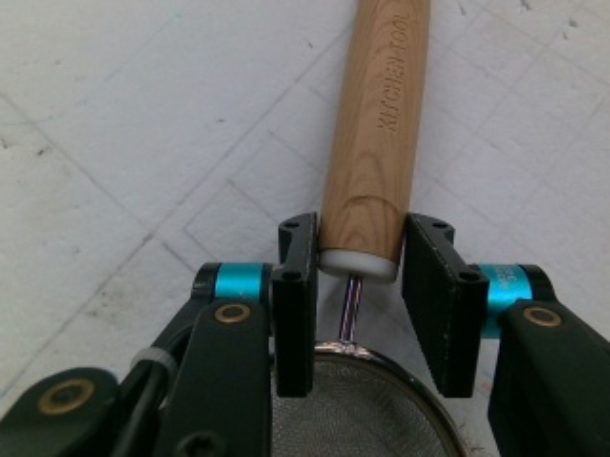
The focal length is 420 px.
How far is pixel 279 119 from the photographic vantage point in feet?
0.425

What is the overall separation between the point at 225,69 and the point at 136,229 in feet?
0.192

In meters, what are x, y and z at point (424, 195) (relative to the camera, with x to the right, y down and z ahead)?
(0.035, -0.010, 0.119)

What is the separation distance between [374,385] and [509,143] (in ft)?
0.267

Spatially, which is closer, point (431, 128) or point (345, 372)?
point (345, 372)

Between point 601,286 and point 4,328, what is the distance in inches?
6.54

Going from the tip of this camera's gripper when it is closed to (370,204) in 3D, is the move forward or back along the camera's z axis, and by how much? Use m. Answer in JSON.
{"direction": "back", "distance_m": 0.025}

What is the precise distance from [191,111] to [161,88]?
1.4 cm

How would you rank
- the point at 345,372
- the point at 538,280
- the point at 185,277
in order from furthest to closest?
the point at 185,277, the point at 345,372, the point at 538,280

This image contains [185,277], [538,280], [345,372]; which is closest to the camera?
[538,280]

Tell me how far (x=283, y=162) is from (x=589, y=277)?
92mm

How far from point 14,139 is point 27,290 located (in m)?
0.050

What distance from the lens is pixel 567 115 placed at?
0.398ft

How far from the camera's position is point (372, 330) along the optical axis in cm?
10.8

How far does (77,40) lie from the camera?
14.4 centimetres

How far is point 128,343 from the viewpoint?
0.379 ft

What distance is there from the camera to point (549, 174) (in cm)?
11.7

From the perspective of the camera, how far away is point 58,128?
135 millimetres

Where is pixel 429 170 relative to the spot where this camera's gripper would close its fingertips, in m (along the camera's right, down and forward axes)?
(0.023, -0.025, 0.008)

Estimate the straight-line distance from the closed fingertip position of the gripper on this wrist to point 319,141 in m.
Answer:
0.038

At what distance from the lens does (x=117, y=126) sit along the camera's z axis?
0.134 metres

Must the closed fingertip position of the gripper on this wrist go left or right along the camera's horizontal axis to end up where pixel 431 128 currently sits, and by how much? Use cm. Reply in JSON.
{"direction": "right", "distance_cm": 2.4}

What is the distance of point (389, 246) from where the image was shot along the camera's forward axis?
0.285 feet

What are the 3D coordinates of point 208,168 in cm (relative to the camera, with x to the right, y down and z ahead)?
(-2.9, -1.8, 12.7)

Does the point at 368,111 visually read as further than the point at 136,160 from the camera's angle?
No

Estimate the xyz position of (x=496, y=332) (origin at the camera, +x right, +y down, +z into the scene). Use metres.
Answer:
(0.034, 0.018, 0.071)

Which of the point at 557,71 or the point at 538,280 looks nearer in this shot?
the point at 538,280
